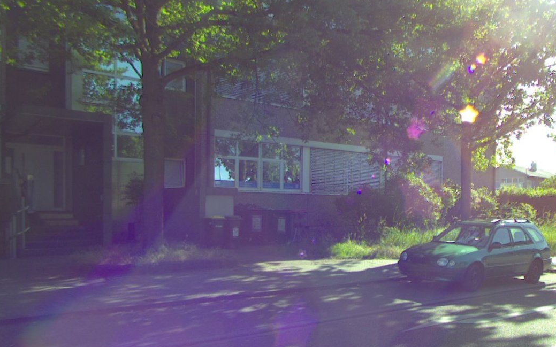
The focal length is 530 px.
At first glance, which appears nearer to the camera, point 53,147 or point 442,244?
point 442,244

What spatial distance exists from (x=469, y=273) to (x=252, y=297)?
4407 mm

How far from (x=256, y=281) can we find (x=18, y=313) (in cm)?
427

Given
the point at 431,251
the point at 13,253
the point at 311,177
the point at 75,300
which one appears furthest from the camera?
the point at 311,177

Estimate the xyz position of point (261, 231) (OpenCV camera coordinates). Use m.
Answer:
(-0.58, 2.06, 19.54)

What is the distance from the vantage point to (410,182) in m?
21.0

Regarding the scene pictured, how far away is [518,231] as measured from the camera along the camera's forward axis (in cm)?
1216

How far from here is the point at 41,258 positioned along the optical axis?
14.2 meters

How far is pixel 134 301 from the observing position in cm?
830

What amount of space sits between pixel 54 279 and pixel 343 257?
776 centimetres

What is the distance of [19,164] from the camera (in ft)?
61.4

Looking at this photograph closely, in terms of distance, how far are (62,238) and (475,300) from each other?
1180 centimetres

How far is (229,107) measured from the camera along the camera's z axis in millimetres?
22767

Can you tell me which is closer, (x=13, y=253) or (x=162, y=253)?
(x=162, y=253)

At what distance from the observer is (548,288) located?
1061 centimetres

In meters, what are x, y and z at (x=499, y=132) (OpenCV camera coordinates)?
(8.41, -1.51, 19.72)

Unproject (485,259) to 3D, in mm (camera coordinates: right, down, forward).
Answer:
(4257, 1692, 10469)

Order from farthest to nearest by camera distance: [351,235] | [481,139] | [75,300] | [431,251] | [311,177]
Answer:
[311,177] > [481,139] > [351,235] > [431,251] > [75,300]

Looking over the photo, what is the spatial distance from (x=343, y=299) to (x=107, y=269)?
15.9ft

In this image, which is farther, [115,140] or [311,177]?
[311,177]

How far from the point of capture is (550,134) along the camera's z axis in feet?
69.6

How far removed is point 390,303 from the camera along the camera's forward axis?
8829 mm

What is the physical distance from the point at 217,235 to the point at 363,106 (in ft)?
23.1
